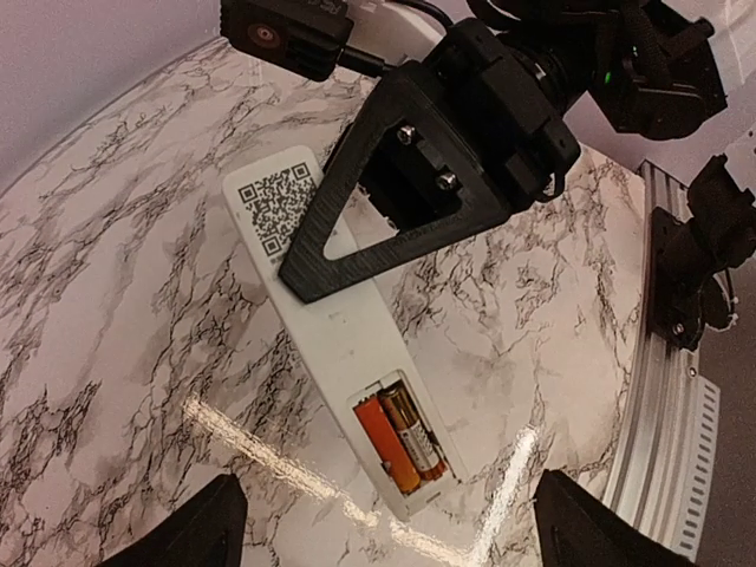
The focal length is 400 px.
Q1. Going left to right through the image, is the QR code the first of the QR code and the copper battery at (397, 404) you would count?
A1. yes

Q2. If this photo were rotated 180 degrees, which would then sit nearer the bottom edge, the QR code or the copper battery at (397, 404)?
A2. the QR code

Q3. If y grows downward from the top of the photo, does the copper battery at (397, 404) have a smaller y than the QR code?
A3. no

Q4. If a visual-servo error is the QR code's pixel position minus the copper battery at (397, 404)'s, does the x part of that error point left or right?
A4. left

